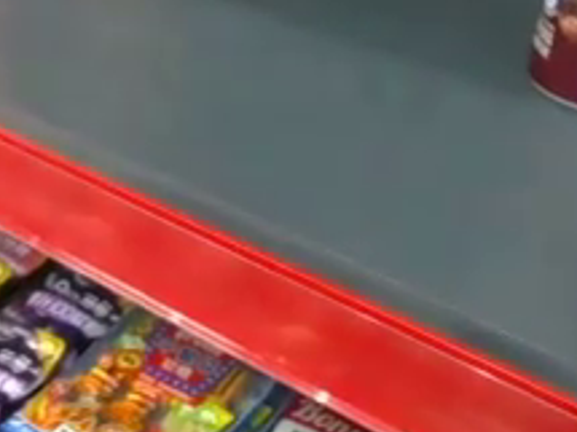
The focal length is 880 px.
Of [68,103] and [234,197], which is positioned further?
[68,103]

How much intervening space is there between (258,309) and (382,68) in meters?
0.151

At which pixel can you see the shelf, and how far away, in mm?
(267, 71), 400 mm

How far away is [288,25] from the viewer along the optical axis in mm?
438

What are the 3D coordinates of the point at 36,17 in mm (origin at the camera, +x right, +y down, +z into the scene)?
(-123, -96, 427)

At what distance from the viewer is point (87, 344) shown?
2.644 ft

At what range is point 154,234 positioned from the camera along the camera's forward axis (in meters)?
0.322

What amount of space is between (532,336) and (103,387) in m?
0.527

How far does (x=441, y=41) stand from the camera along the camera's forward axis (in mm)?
433

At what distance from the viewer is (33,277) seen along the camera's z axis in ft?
2.905

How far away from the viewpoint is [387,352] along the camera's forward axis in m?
0.285

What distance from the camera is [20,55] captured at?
39.6 centimetres

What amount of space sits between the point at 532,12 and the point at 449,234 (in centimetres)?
19.2

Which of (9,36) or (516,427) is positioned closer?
(516,427)

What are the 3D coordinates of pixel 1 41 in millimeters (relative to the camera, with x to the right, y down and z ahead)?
(-134, -81, 407)

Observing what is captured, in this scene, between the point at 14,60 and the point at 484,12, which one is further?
the point at 484,12

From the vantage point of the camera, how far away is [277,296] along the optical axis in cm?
30.1

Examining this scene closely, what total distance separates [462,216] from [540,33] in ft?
0.358
